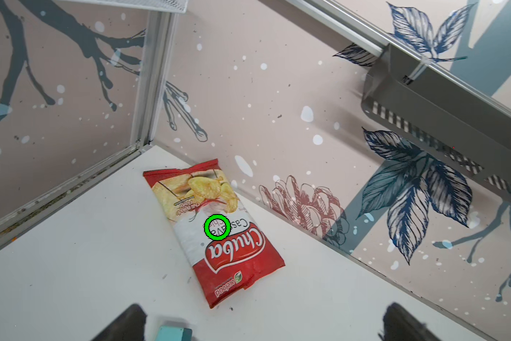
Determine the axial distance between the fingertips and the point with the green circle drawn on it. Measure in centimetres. 30.9 centimeters
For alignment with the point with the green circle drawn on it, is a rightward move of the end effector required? no
